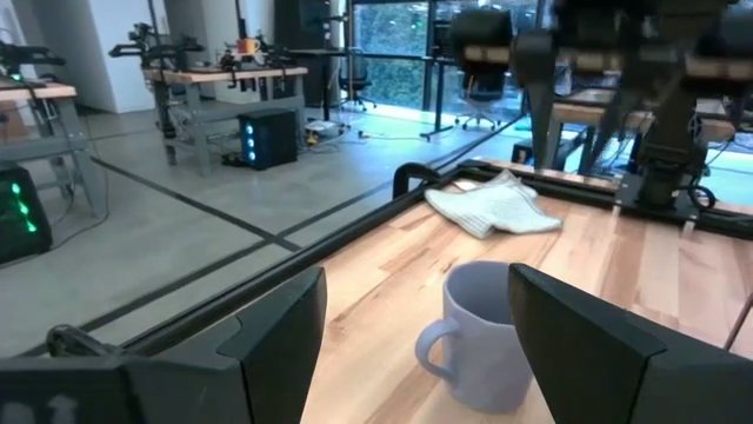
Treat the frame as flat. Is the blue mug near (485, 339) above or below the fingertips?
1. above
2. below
2.
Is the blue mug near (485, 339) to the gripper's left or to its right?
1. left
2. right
2.
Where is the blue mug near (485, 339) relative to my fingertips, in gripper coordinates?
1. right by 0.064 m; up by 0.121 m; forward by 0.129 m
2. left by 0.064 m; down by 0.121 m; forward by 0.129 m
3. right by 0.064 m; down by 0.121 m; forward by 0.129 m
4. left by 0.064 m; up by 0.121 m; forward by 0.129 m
3.
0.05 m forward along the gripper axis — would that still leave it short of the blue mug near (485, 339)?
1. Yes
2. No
1.
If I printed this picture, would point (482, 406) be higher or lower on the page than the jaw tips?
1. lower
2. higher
1.
